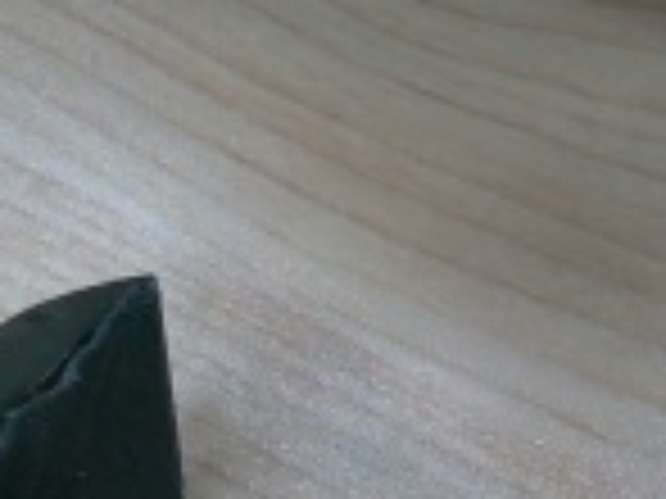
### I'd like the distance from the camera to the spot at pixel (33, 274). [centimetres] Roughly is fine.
12 cm

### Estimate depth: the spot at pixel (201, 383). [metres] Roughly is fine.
0.11 m

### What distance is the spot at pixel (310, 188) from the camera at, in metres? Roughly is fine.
0.12 m

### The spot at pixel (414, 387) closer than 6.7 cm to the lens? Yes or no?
No

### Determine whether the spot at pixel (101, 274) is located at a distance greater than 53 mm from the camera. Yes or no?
Yes

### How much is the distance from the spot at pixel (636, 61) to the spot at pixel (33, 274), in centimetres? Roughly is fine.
8 cm

